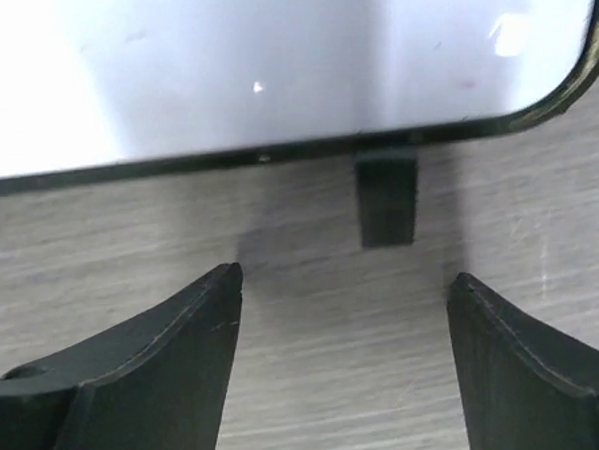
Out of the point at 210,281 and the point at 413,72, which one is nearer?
the point at 413,72

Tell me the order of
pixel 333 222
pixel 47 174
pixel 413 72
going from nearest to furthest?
pixel 413 72, pixel 47 174, pixel 333 222

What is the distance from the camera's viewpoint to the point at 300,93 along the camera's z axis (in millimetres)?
103

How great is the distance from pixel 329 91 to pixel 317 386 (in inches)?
3.88

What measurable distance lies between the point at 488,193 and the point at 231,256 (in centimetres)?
7.6

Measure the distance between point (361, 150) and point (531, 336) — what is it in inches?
1.96

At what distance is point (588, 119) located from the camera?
131 millimetres

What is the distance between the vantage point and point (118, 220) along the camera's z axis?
15.9 cm

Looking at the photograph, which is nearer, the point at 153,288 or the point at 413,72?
the point at 413,72

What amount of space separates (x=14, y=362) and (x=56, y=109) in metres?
0.105

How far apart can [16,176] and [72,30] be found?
44 millimetres

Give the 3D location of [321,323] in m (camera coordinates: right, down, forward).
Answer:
(0.007, 0.030, 0.159)

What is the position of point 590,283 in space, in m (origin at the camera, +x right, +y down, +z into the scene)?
(0.083, 0.017, 0.143)

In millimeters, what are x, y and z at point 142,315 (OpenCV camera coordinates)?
(-31, 18, 107)

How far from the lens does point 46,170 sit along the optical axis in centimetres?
12.4

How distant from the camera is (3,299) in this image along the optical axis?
173 millimetres

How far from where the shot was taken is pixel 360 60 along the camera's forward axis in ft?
0.320

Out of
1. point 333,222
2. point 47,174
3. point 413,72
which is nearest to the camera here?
point 413,72

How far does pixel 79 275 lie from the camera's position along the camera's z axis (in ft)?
0.546

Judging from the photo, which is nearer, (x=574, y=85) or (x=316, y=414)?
(x=574, y=85)

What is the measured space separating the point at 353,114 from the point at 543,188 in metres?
0.065

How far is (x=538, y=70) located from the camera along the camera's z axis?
9.6cm

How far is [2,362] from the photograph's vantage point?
0.589 feet
